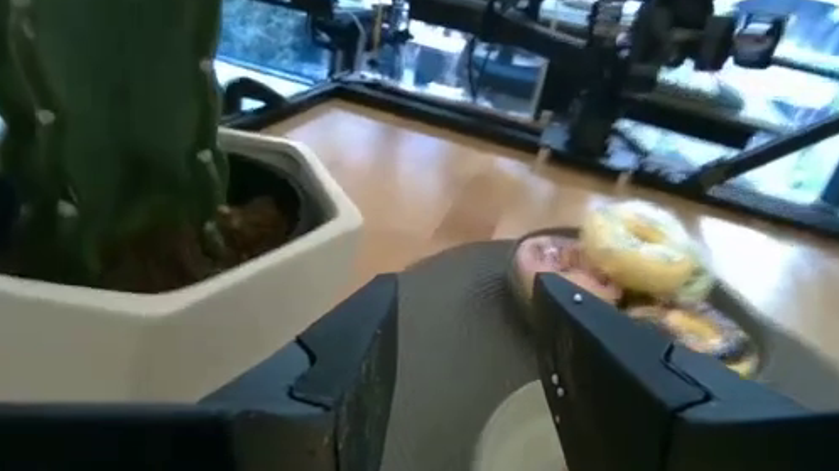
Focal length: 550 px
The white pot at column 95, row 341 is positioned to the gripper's left.
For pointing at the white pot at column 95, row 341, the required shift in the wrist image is down.
